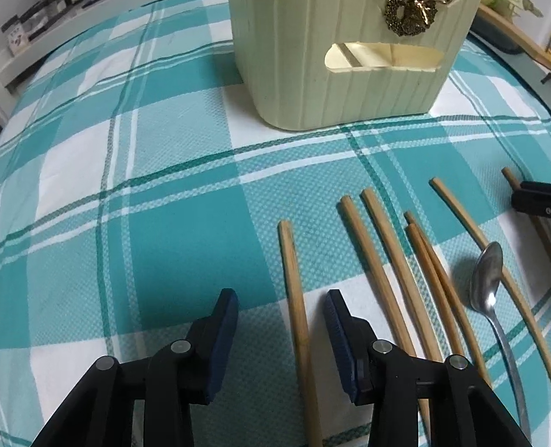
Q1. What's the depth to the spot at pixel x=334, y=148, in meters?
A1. Approx. 0.16 m

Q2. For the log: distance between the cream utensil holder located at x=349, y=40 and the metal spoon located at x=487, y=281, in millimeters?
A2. Approx. 147 mm

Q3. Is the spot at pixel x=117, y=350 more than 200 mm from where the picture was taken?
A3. No

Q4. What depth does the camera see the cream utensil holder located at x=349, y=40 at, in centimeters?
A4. Approx. 11 cm

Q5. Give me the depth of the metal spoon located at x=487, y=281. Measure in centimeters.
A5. Approx. 10 cm

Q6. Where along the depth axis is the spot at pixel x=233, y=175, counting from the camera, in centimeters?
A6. Approx. 15 cm

